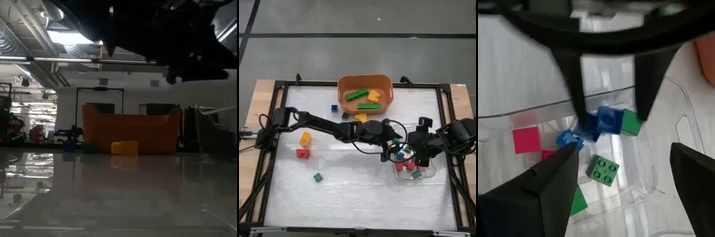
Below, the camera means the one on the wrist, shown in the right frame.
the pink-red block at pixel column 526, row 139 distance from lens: 25.8cm
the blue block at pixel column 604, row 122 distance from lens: 29.2cm
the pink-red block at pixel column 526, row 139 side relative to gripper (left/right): left
